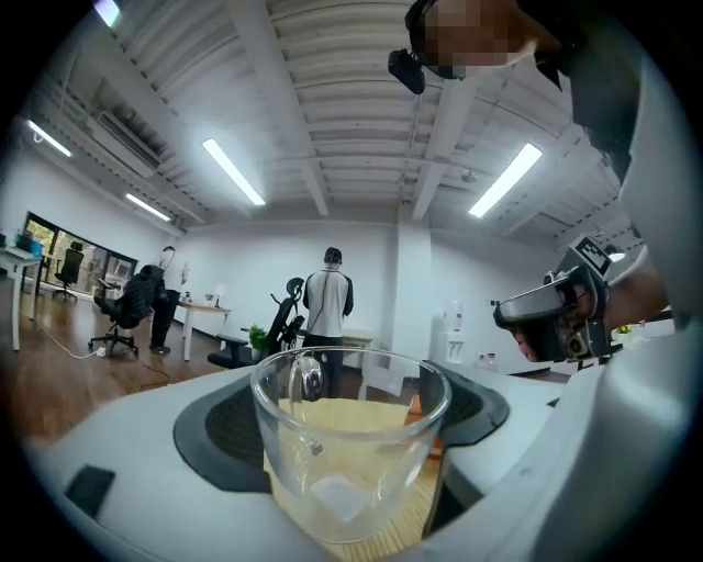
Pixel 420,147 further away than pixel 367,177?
Nope
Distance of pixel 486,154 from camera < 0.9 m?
Nope
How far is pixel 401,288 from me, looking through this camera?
2.41 m
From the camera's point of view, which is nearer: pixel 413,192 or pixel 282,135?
Pixel 282,135
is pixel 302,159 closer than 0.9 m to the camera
Nope
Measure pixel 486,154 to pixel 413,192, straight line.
1.20 m
